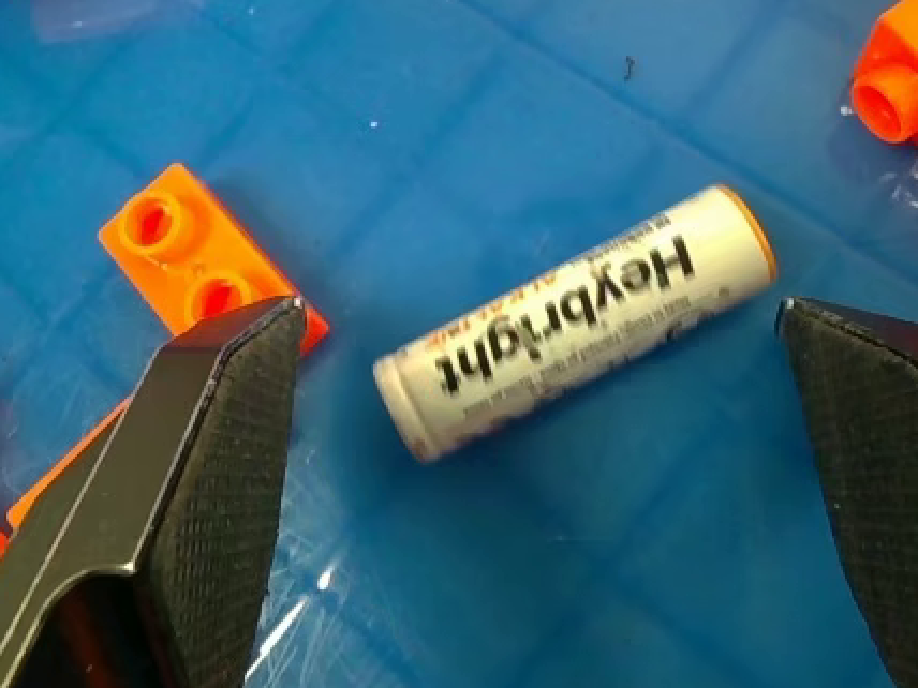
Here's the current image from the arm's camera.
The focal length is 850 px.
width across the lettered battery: 13 millimetres
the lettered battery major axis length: 50 millimetres
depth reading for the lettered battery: 101 millimetres
